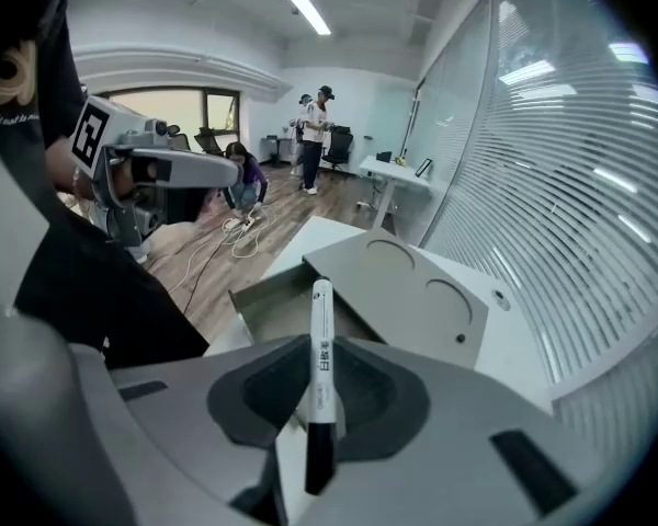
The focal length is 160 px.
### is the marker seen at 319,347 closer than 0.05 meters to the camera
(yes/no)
no

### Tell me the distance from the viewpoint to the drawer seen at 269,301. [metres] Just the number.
0.21

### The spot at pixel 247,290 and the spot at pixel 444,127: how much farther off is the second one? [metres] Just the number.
0.80

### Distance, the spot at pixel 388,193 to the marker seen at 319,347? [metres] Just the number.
1.56

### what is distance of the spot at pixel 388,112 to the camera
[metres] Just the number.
2.63

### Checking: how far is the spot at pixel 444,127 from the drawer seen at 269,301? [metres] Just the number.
1.78

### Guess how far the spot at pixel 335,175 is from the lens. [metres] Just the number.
3.52

